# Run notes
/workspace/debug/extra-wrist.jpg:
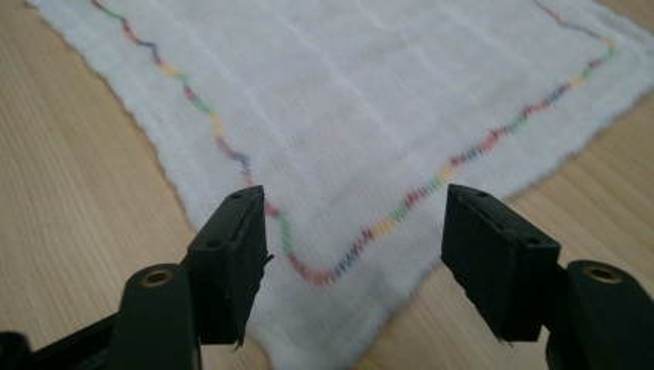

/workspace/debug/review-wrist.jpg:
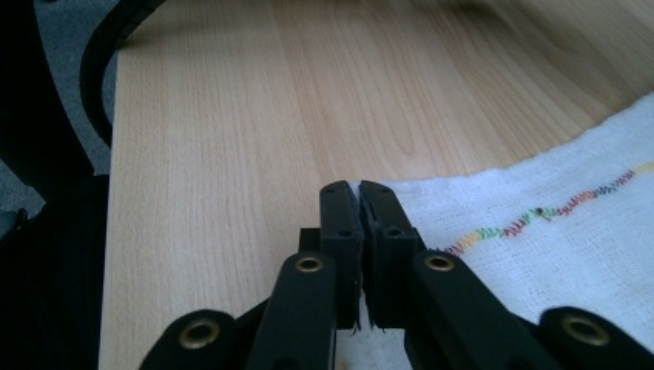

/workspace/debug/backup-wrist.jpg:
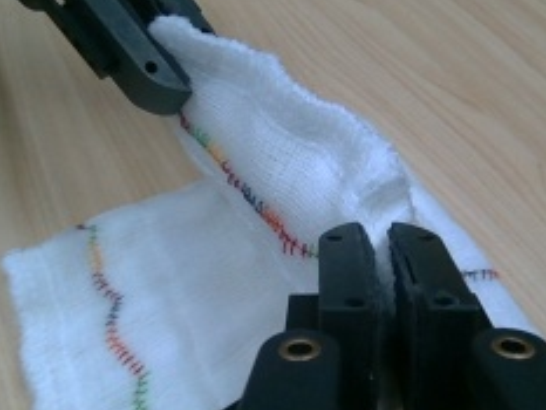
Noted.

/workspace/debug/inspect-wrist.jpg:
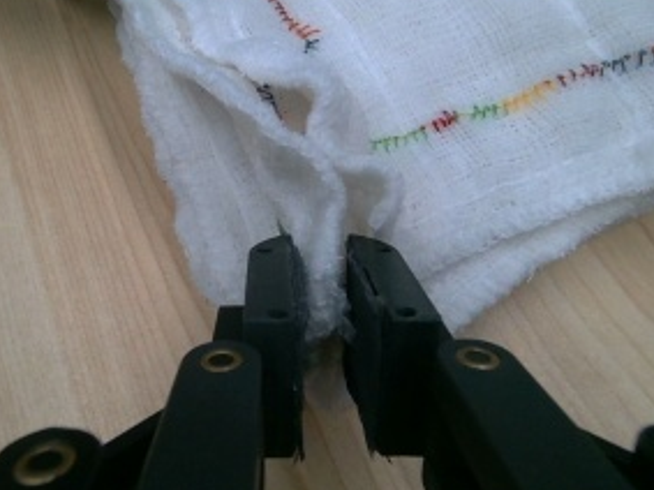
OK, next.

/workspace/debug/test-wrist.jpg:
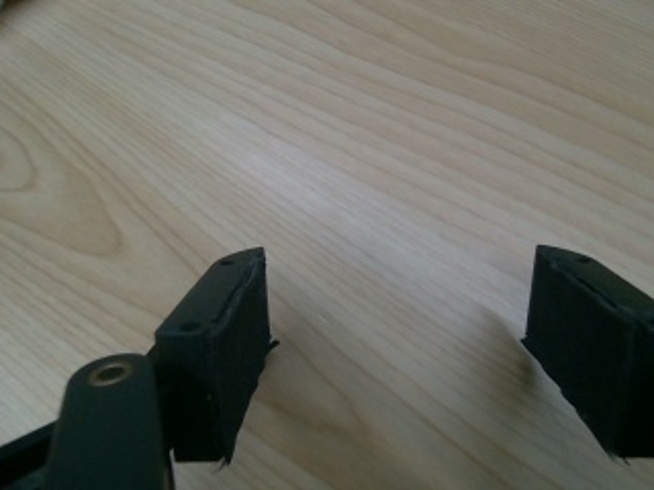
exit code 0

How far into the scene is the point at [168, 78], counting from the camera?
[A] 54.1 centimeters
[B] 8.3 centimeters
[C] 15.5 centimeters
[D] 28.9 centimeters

C

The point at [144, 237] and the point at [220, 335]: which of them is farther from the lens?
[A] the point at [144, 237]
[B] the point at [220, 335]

A

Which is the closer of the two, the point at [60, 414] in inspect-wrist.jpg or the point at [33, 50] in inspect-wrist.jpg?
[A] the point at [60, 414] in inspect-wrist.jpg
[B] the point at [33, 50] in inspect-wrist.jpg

A

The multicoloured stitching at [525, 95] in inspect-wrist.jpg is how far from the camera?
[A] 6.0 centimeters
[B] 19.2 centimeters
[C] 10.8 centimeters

C

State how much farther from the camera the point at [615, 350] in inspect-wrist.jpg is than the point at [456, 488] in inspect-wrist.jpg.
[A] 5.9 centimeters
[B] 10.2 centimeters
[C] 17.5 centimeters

A

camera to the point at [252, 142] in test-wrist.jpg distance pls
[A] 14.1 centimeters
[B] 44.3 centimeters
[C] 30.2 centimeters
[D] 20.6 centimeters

A

